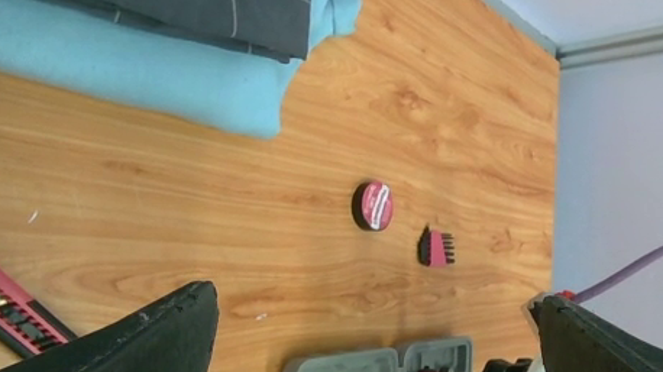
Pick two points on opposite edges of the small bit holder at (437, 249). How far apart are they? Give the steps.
Actual span: about 3.6 cm
Edge pixels: (436, 230), (436, 267)
Span in the image = 267 - 230 = 37 px
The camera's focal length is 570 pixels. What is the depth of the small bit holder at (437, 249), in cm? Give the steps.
Depth = focal length * actual span / span in the image = 570 * 3.6 / 37 = 55.5 cm
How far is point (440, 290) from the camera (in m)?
0.59
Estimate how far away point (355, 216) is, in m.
0.48
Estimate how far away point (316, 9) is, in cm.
40.4
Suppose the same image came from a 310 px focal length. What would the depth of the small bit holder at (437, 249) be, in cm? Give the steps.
Depth = focal length * actual span / span in the image = 310 * 3.6 / 37 = 30.2 cm
